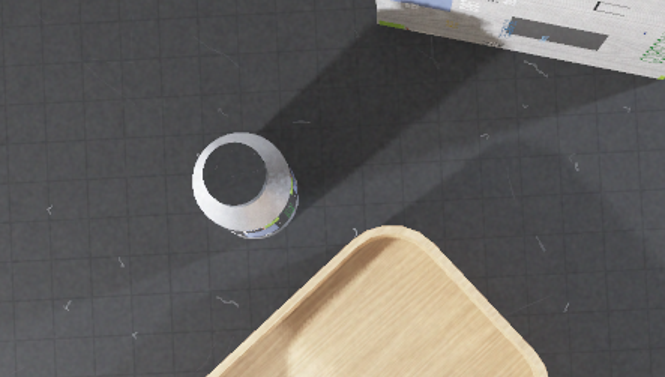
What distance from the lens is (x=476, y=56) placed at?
861mm

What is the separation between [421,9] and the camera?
802 mm

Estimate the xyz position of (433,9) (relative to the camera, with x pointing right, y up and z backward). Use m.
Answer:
(0.051, 0.090, -0.796)

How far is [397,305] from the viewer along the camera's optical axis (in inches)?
33.37

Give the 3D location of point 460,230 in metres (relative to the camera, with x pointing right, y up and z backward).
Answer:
(0.070, -0.023, -0.853)

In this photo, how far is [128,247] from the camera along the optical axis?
858mm

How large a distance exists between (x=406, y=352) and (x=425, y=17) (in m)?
0.180

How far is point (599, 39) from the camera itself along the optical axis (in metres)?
0.787

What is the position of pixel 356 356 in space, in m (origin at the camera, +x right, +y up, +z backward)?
(0.013, -0.091, -0.846)

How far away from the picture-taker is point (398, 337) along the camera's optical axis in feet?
2.776

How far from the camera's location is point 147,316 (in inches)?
33.65

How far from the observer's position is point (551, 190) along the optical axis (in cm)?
85.3

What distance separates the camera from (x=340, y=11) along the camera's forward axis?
86.6 centimetres
